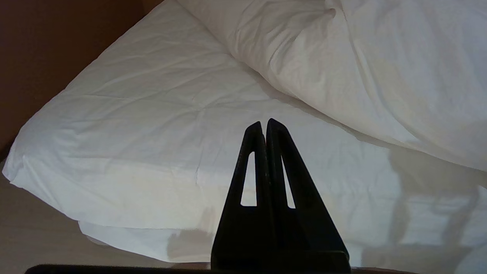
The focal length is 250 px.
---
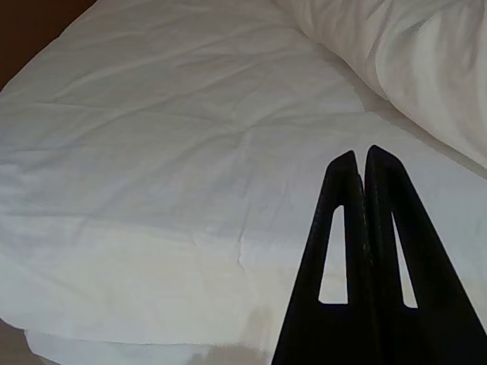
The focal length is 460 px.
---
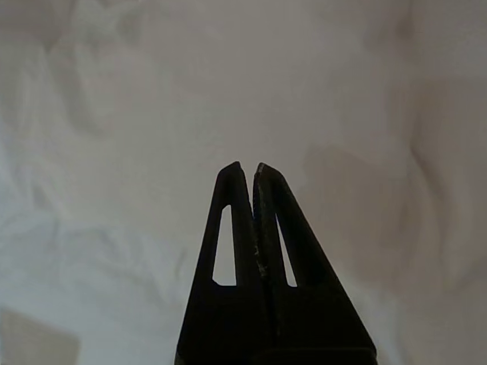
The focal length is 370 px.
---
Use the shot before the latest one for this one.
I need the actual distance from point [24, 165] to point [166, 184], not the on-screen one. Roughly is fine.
17 cm

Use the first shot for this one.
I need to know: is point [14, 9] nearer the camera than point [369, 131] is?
nope

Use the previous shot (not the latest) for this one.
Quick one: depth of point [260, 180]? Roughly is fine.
48 cm

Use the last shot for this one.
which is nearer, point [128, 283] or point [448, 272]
point [448, 272]

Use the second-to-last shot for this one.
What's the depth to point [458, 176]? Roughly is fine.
44 cm

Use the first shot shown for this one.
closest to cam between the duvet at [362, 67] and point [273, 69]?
the duvet at [362, 67]

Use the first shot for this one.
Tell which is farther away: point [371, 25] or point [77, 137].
point [77, 137]

